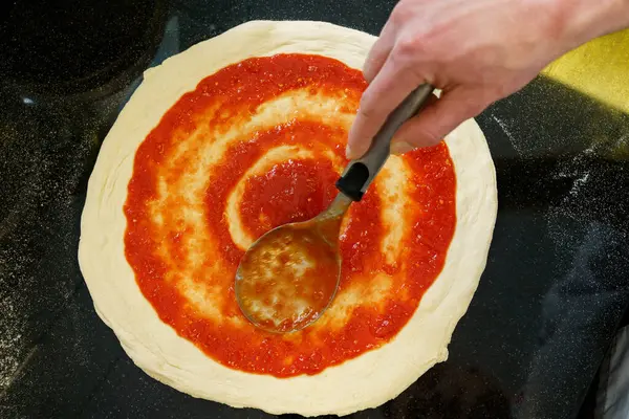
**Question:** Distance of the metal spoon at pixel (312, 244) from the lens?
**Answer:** Around 61.8 cm.

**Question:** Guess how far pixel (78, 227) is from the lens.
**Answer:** Around 65.9 cm.

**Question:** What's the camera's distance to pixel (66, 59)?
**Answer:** Around 69.7 cm.

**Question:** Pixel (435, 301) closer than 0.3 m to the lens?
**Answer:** No.

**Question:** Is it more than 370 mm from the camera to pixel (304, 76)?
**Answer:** Yes.

